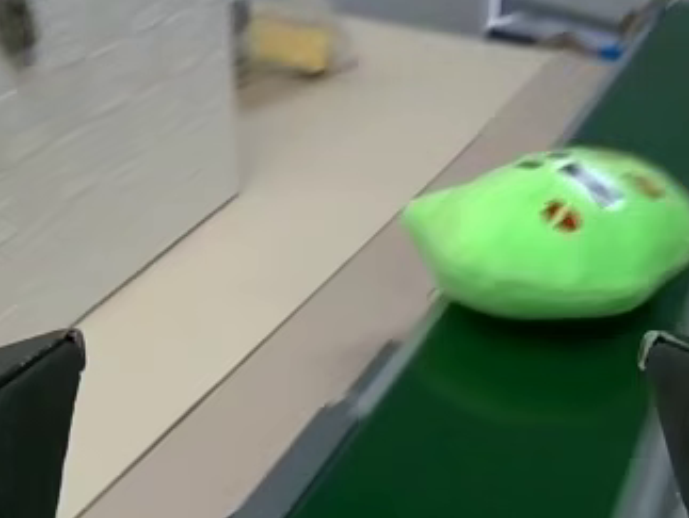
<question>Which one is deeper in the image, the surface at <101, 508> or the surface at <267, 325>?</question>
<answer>The surface at <267, 325></answer>
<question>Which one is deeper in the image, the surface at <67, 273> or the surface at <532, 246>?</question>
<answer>The surface at <67, 273></answer>
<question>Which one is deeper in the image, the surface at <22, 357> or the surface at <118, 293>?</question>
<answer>The surface at <118, 293></answer>
